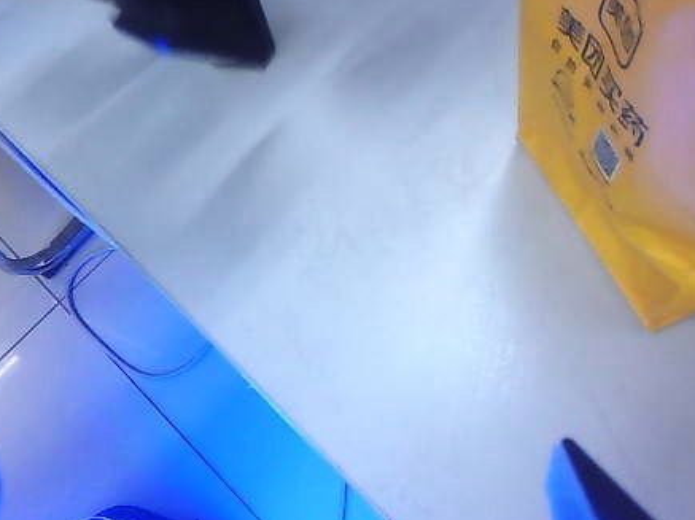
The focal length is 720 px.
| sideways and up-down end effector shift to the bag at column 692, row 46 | 8.2 cm to the right and 2.4 cm up |
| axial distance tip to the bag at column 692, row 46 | 8.5 cm |
